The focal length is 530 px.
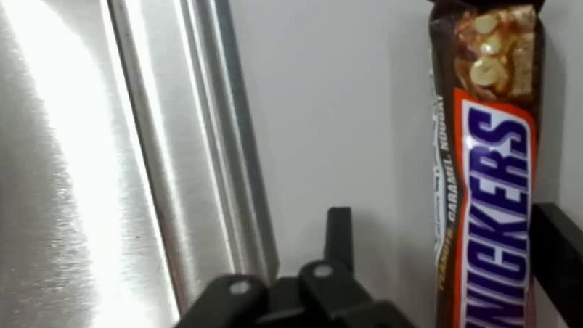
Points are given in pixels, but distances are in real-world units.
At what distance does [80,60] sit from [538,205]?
222 millimetres

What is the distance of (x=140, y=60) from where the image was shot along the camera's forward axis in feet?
0.561

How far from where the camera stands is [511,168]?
5.50 inches

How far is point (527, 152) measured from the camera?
0.461 feet

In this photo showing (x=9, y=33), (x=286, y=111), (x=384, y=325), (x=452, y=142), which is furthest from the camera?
(x=9, y=33)

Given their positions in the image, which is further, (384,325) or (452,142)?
(452,142)

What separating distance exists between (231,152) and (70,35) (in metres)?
0.145

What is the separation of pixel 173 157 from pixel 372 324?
0.331 ft

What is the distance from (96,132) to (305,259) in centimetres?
15.1

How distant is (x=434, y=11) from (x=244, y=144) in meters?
0.070

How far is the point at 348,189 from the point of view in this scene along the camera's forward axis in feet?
0.560

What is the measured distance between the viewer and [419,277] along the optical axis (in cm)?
17.4

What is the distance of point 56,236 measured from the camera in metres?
0.293

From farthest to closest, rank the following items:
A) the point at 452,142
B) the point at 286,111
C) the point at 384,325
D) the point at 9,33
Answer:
the point at 9,33 > the point at 286,111 > the point at 452,142 > the point at 384,325

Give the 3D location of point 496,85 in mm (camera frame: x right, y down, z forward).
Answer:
(55, -21, 137)

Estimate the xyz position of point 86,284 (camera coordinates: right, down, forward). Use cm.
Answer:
(-10.9, 6.5, 29.5)

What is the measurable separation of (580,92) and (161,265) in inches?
8.54

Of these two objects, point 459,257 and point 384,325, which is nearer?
point 384,325

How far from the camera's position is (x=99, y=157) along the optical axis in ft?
0.919

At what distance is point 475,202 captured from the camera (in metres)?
0.144

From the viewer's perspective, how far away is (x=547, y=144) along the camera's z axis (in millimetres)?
162

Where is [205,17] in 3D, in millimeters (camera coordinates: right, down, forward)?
(-25, -44, 164)

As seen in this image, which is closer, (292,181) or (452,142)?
(452,142)
